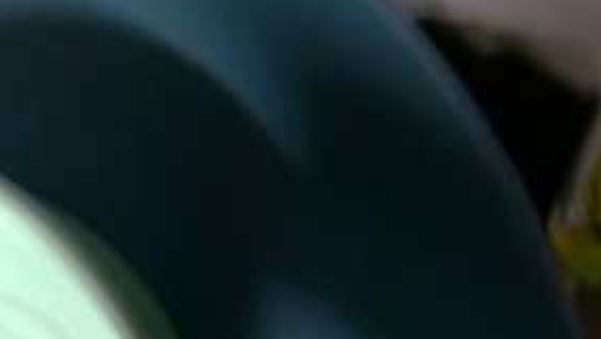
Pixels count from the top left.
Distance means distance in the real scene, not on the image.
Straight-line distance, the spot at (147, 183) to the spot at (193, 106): 0.7 inches.
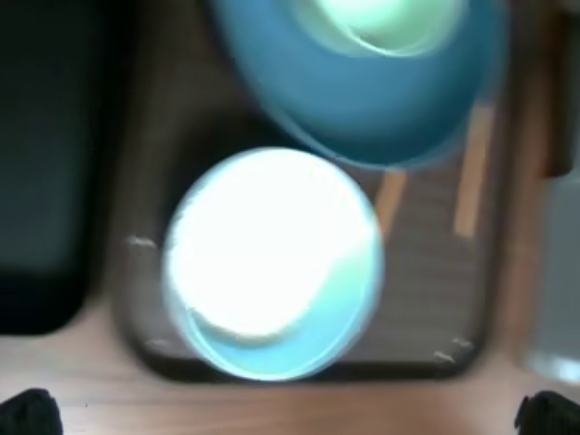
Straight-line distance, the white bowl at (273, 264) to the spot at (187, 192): 2.6 inches.
